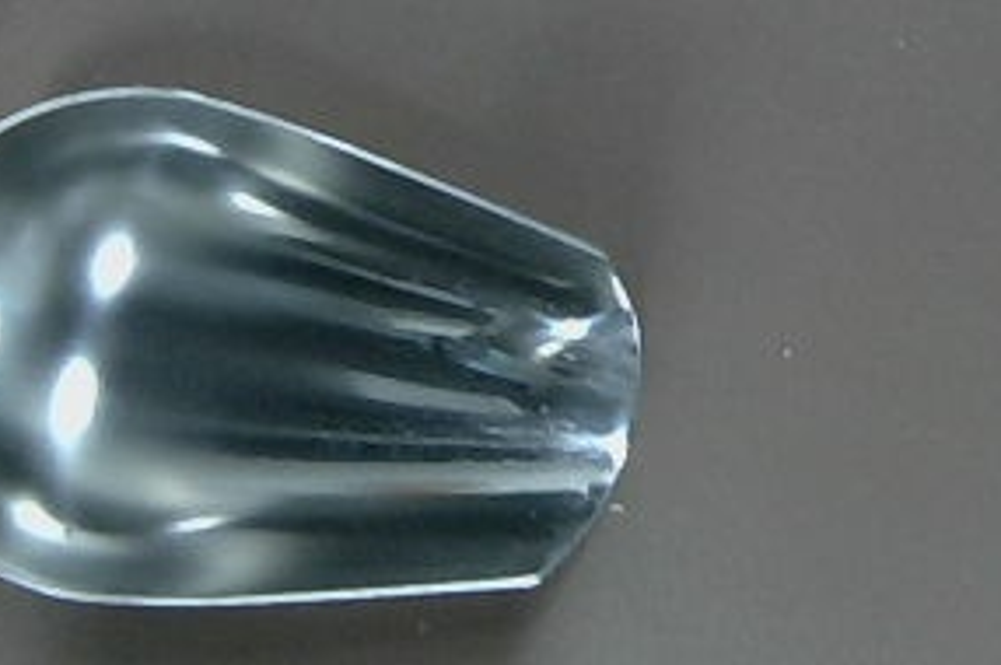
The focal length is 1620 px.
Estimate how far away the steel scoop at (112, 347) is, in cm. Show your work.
Physical size ≈ 10.1 cm
Edge pixels: (112, 92), (112, 600)
Apparent size = 600 - 92 = 508 px
Depth = focal length × physical size / apparent size = 1620 × 10.1 / 508 = 32.2 cm
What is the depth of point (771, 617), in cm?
34.6
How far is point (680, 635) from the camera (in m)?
0.346
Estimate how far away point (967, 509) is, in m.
0.348
